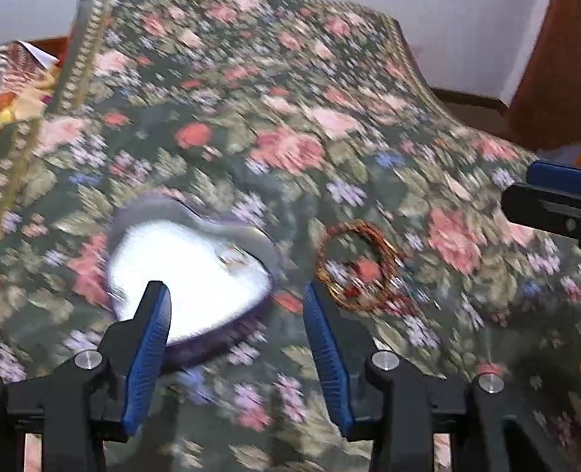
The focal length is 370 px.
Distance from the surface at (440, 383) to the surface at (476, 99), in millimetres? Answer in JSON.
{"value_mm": 2463}
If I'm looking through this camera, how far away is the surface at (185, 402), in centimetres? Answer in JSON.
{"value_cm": 17.1}
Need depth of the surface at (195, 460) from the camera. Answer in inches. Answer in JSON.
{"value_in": 5.7}
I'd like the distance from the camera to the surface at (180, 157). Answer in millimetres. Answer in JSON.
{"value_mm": 277}
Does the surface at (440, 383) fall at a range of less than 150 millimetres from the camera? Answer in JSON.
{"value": true}
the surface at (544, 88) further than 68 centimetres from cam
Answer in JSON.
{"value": true}
